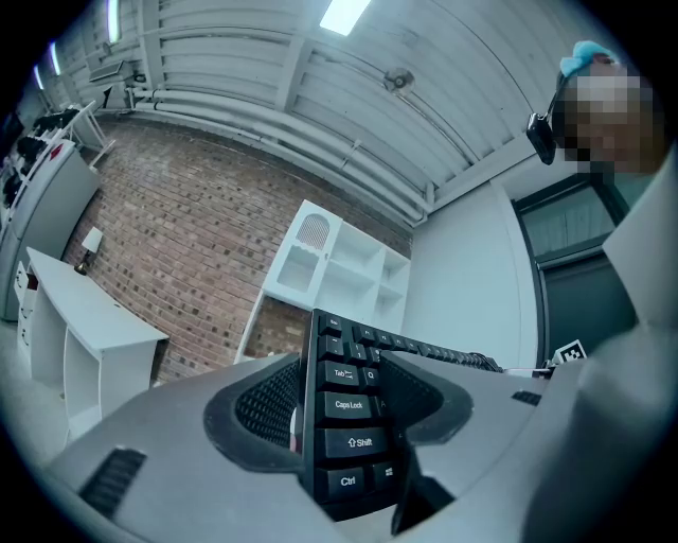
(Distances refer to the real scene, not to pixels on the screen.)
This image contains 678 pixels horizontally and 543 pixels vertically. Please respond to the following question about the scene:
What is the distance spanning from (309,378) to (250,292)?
1.136 m

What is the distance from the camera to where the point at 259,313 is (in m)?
1.029

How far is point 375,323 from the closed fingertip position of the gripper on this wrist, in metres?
1.302

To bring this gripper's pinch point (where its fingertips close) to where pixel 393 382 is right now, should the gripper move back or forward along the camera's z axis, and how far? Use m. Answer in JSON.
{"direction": "back", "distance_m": 0.033}

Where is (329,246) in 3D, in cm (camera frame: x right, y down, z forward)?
(-5.4, -16.1, 101.1)

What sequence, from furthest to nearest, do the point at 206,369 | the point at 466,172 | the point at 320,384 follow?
the point at 466,172 > the point at 206,369 > the point at 320,384

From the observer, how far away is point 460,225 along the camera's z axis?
1306 millimetres

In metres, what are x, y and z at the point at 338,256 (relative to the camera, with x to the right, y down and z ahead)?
(0.000, -0.129, 1.308)

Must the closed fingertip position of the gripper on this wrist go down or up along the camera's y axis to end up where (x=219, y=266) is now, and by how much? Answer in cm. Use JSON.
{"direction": "up", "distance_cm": 8.9}

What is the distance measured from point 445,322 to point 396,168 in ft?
5.322

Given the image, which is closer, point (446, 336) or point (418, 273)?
point (446, 336)

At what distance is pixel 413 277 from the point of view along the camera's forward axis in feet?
5.359

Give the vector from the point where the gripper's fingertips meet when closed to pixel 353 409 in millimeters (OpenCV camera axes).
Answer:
(0, 19, -41)

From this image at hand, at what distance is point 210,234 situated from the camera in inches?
39.02

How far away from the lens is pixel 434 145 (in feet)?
3.855

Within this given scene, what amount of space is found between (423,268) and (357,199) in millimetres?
1023

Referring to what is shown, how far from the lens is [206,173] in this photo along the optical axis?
1.045 metres

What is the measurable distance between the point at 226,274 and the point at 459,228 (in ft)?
6.672

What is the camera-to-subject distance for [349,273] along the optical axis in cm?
110.7

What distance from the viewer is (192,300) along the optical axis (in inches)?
33.52

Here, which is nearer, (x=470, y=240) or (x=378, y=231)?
(x=470, y=240)

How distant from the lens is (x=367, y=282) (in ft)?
3.871

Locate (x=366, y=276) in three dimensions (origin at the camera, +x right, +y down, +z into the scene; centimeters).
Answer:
(19.1, 3.1, 109.7)

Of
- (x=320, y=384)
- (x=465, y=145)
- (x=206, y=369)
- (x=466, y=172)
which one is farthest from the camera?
(x=466, y=172)

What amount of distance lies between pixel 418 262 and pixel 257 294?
5.223 ft

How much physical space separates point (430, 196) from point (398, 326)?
138.4 centimetres
